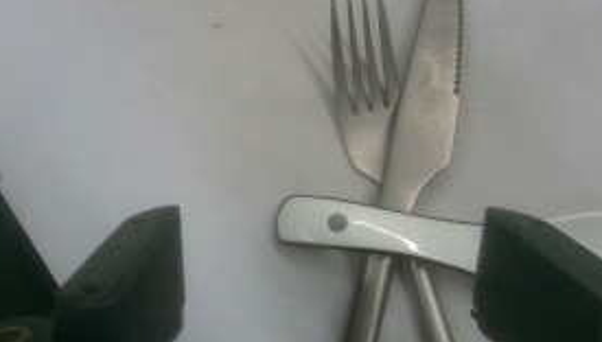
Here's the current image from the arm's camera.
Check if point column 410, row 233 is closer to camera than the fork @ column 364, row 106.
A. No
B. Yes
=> B. Yes
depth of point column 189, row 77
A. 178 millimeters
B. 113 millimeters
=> A. 178 millimeters
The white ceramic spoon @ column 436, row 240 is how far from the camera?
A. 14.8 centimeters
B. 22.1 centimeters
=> A. 14.8 centimeters
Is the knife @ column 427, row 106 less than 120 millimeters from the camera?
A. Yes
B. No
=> B. No
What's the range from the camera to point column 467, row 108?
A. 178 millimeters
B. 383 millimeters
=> A. 178 millimeters
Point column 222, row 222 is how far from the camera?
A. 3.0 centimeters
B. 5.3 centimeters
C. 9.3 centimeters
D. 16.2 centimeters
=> D. 16.2 centimeters
